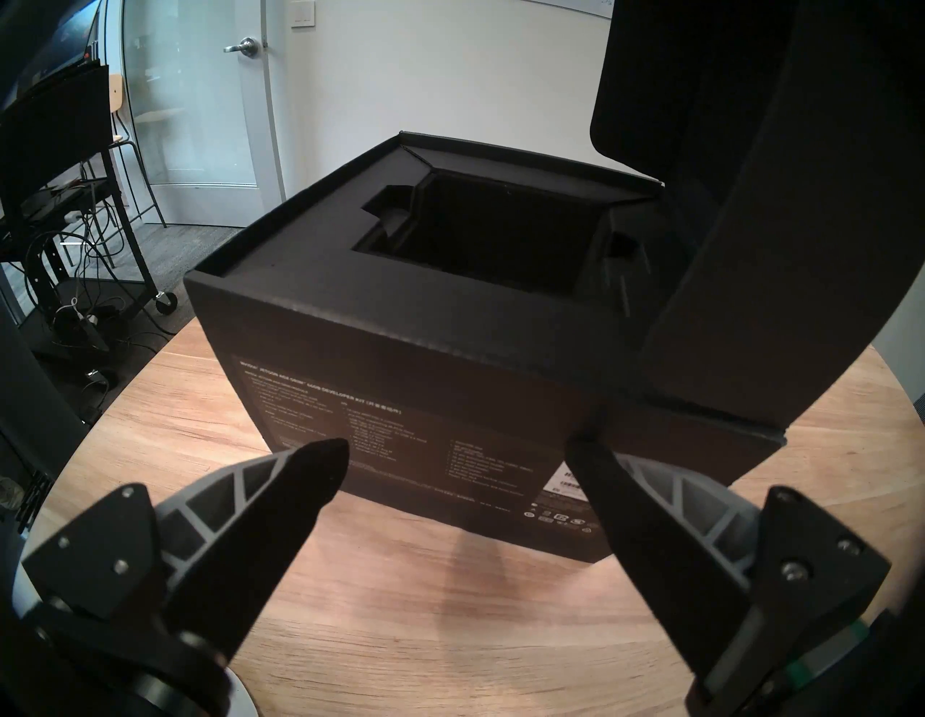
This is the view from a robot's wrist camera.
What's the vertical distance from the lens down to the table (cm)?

22.5 cm

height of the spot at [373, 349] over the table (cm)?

15.0 cm

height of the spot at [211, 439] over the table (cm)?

0.0 cm

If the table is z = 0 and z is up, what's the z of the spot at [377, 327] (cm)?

15.8 cm

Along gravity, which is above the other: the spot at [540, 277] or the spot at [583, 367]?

The spot at [583, 367]

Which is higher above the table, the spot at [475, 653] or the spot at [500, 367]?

The spot at [500, 367]

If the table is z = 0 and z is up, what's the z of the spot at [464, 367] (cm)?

15.2 cm

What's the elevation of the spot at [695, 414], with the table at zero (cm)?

15.3 cm

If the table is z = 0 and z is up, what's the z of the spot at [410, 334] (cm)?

15.8 cm

